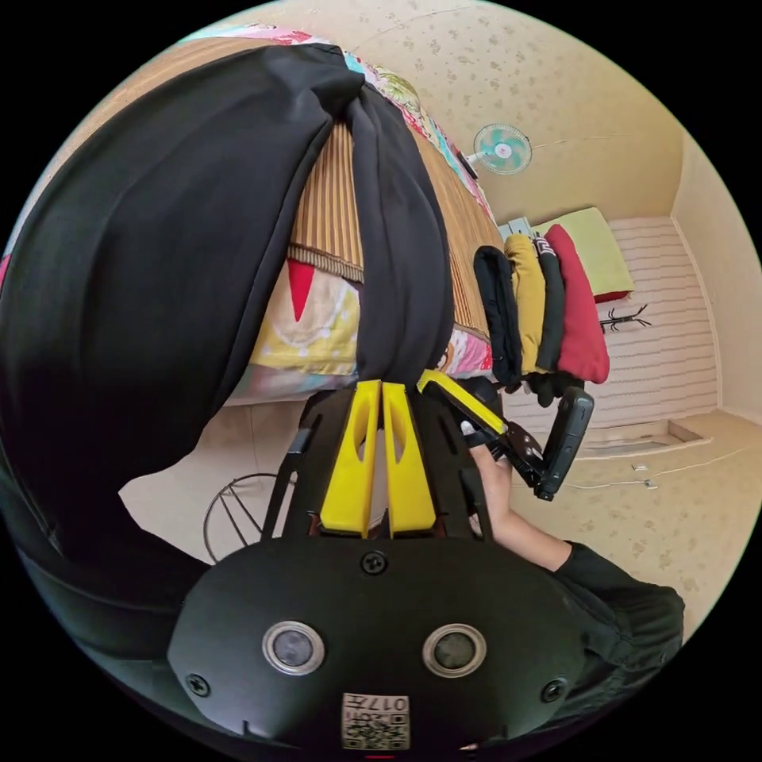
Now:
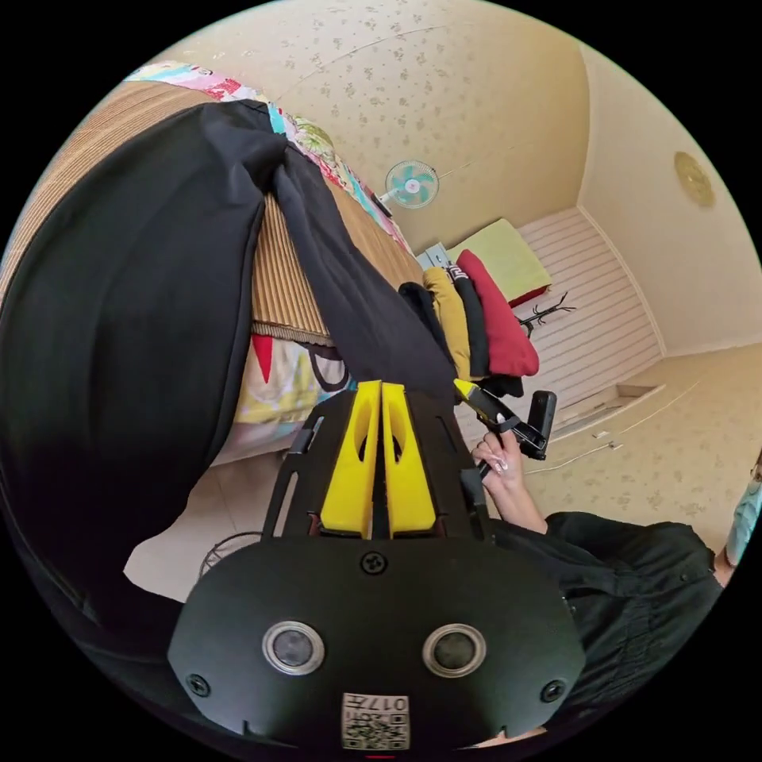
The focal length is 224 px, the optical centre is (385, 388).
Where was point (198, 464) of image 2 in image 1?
[201, 406]
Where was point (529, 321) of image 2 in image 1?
[602, 324]
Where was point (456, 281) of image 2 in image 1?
[542, 256]
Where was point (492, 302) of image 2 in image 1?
[576, 288]
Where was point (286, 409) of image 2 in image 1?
[318, 357]
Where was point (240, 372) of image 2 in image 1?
[264, 305]
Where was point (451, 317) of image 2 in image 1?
[529, 294]
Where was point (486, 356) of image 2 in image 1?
[558, 348]
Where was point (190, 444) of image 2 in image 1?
[190, 382]
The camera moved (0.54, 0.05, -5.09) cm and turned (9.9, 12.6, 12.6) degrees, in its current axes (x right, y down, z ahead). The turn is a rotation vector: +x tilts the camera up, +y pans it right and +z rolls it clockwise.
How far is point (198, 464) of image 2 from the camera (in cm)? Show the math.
Match in image 1: (201, 406)
Lens distortion: too large to triangulate
Depth ≈ 14.6 cm
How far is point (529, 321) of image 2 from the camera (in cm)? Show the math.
Match in image 1: (602, 324)
Lens distortion: too large to triangulate
Depth ≈ 222.8 cm
